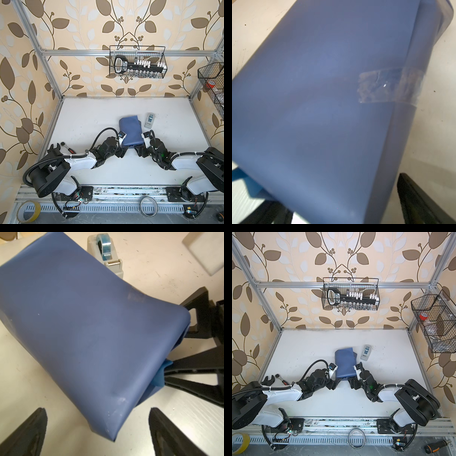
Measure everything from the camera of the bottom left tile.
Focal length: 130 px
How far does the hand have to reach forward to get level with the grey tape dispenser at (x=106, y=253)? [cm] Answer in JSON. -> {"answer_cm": 25.2}
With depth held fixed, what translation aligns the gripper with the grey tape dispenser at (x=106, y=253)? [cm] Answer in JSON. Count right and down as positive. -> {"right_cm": 1.6, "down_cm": -12.7}
